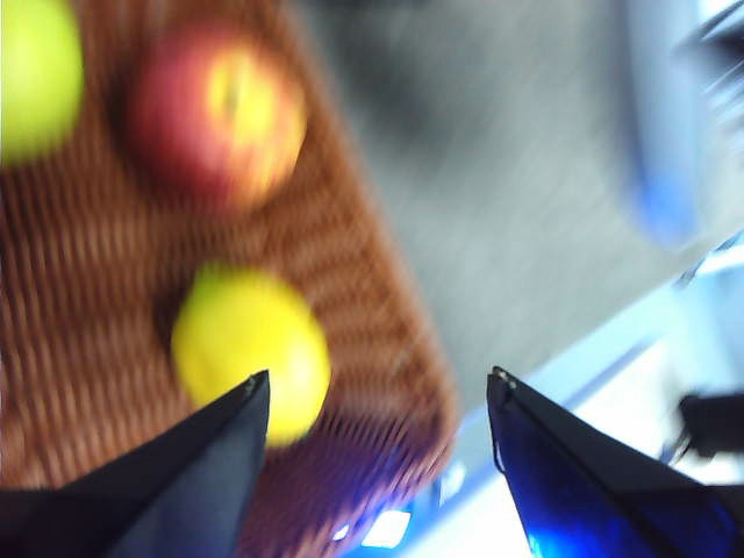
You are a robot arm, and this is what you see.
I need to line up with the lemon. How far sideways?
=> 55 mm to the left, approximately.
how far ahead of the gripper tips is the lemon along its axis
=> 86 mm along the approach axis.
